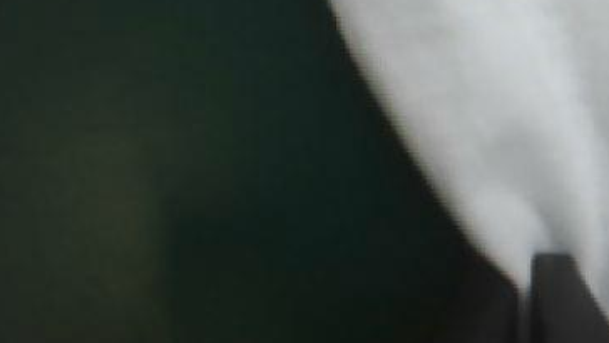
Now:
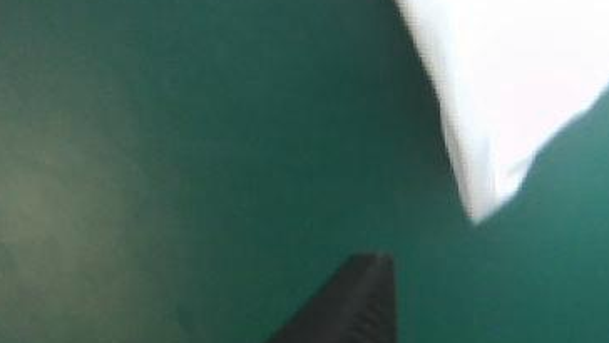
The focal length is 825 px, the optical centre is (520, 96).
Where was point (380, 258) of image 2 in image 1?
on the gripper
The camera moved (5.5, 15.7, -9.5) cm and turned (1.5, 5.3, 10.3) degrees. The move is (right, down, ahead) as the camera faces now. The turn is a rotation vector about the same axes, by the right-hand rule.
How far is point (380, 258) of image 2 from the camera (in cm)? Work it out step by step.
Match in image 1: it moves with the camera, so can't triangulate
Depth ≈ 11.4 cm
